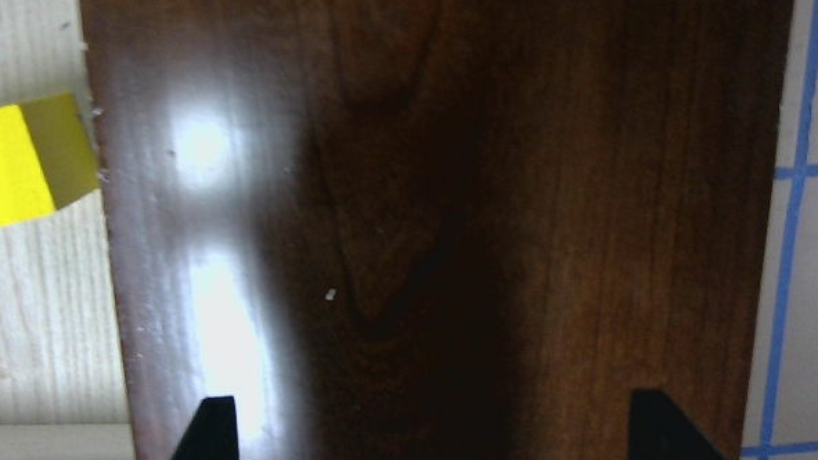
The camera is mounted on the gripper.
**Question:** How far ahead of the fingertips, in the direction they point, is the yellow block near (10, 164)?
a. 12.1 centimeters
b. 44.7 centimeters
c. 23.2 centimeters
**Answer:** a

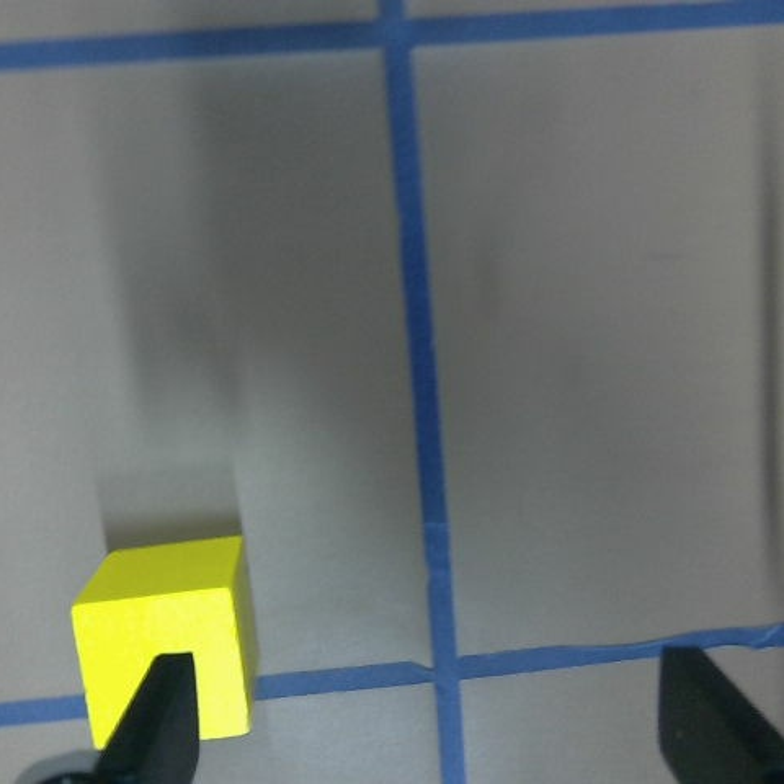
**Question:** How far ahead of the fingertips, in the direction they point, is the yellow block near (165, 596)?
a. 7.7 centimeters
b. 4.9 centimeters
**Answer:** a

